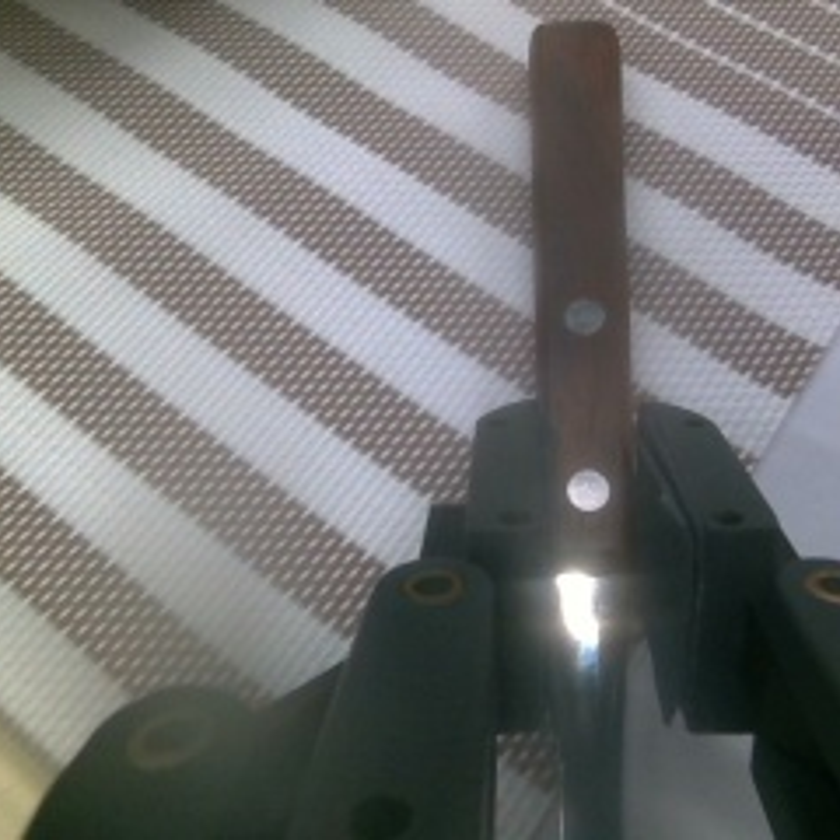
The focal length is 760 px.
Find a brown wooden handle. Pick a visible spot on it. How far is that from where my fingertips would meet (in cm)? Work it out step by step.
Where the fingertips would meet: at (580, 463), depth ≈ 11.2 cm
Brown wooden handle: at (586, 390), depth ≈ 9.1 cm
Forward = object depth - fingertip depth = 9.1 - 11.2 = -2.1 cm
Right of the fingertips ≈ -0.1 cm
Down from the fingertips ≈ -1.0 cm
Straight-line distance = sqrt(forward^2 + right^2 + down^2) = sqrt((-2.1)^2 + (-0.1)^2 + (-1.0)^2) = 2.3 cm
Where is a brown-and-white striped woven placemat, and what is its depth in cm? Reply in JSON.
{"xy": [159, 253], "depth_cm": 12.8}
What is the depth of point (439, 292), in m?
0.125
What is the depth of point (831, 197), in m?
0.132
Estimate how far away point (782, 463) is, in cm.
11.5
